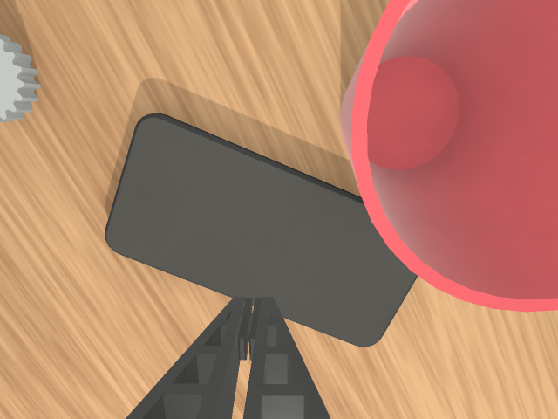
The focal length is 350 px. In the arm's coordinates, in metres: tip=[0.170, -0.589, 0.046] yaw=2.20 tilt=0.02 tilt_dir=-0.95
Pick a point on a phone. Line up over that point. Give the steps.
Phone: at (255, 230)
Where the gripper would land: (265, 243)
Gap right in the image ≈ -0.005 m
Gap up in the image ≈ 0.006 m
Image right, in the arm's axes = (cos(yaw), sin(yaw)) = (cos(2.20), sin(2.20)) = (-0.589, 0.808)
Image up, in the arm's axes = (-sin(yaw), cos(yaw)) = (-0.808, -0.589)
Move = gap right × image right + gap up × image up = -0.005 × (-0.589, 0.808) + 0.006 × (-0.808, -0.589) = (-0.002, -0.008) m
Goal = tip + move = (0.170, -0.589) + (-0.002, -0.008) = (0.168, -0.597) m
Distance to move = √((-0.002)² + (-0.008)²) = 0.008 m
Lined up to begin with (within 0.02 m)? 0.008 < 0.02, so yes
